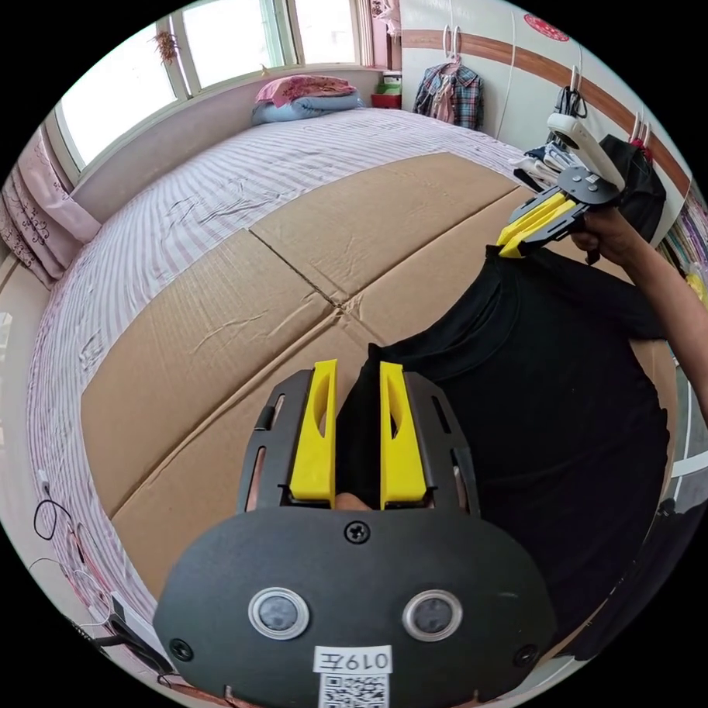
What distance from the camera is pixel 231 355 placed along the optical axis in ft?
0.87

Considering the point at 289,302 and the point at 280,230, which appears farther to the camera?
the point at 280,230

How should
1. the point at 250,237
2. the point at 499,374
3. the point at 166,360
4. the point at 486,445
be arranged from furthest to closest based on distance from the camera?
the point at 250,237 → the point at 166,360 → the point at 499,374 → the point at 486,445

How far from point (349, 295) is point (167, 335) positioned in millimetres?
308

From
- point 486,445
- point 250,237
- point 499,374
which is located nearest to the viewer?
point 486,445

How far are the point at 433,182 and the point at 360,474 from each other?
62.8cm

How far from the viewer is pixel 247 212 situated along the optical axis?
0.47 metres

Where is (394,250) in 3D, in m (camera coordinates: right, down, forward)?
(0.065, -0.167, 0.327)

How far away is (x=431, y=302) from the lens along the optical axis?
285 mm

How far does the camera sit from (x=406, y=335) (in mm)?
266

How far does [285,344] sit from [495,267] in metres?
0.34

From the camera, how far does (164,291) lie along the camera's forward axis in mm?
324

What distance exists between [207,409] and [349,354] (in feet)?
0.65

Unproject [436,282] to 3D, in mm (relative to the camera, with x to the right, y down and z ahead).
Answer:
(121, -105, 298)

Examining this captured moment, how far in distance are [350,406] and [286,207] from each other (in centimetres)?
42.8

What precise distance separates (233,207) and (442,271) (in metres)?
0.58

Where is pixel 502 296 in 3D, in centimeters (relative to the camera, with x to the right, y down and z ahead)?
(21.7, -8.6, 27.4)

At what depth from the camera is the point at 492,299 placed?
27.2cm

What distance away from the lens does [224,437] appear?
0.22 meters

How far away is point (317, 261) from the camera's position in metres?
0.32

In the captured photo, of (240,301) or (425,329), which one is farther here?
(240,301)

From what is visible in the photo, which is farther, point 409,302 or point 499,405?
point 409,302

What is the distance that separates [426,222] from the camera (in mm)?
358
